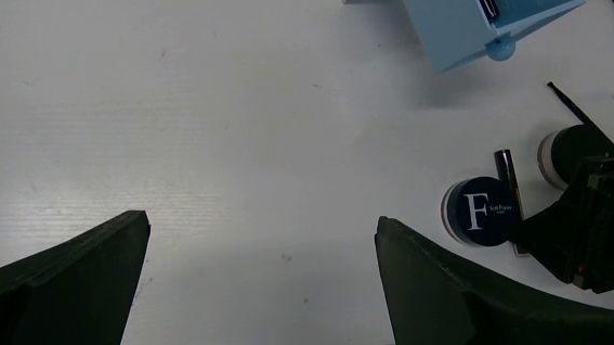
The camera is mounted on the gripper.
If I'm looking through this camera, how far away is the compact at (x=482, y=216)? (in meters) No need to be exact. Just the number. 0.38
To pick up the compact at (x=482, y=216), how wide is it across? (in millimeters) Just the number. 68
